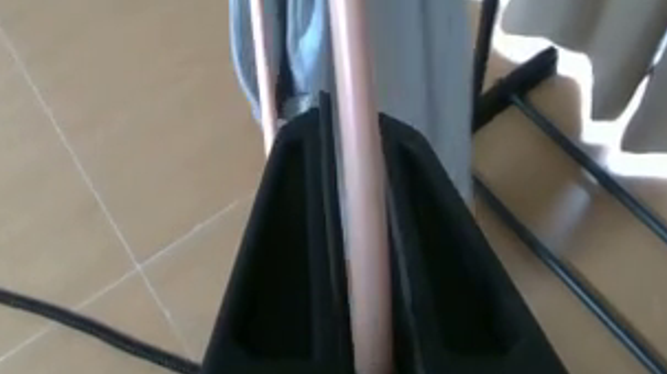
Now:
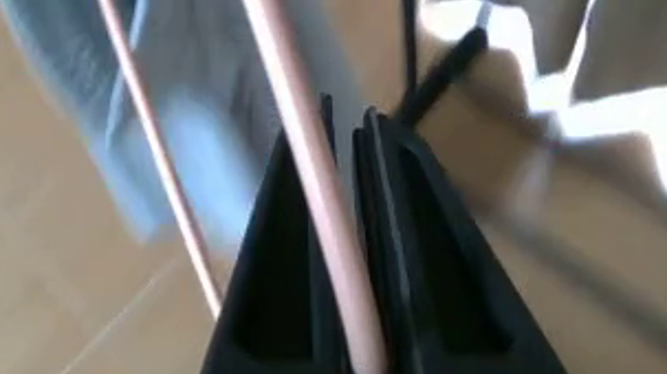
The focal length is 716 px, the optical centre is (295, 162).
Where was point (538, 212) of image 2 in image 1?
[573, 236]
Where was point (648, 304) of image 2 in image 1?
[658, 344]
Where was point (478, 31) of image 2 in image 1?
[551, 52]
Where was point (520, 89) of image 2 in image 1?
[577, 118]
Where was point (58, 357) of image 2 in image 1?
[96, 280]
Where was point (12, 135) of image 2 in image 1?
[92, 72]
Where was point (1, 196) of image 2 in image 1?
[72, 125]
